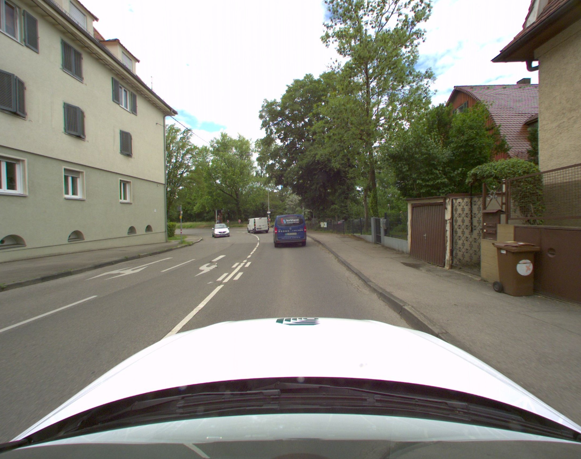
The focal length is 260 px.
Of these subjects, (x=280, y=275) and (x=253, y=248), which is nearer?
(x=280, y=275)

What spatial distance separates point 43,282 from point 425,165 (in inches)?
515

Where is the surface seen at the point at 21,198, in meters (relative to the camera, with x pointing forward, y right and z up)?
(10.37, -10.63, 1.24)

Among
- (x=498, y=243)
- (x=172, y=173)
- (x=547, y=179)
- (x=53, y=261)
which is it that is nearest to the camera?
(x=498, y=243)

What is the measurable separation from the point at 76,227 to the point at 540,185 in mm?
17740

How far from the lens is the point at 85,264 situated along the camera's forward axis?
9777 millimetres

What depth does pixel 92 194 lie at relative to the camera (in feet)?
45.8

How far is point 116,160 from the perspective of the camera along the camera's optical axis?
51.5 feet

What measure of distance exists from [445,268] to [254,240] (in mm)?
15380

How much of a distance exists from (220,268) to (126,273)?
3114 millimetres

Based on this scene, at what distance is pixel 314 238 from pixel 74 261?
1310cm

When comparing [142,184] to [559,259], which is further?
[142,184]

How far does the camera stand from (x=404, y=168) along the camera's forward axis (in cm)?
906

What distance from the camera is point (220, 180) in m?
48.6

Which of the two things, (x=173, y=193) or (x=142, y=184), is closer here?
(x=142, y=184)

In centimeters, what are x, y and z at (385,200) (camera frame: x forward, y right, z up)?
(6192, 2281, 679)

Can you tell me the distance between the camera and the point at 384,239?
12.4 m

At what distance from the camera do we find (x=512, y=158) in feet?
18.4

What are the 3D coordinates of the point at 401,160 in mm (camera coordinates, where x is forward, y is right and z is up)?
(9328, 4044, 2487)

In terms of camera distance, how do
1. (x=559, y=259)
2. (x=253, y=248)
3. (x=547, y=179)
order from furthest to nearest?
(x=253, y=248) → (x=547, y=179) → (x=559, y=259)

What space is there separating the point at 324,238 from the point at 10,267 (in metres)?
14.6

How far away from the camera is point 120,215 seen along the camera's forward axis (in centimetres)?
1617

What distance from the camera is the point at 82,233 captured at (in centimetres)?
1340
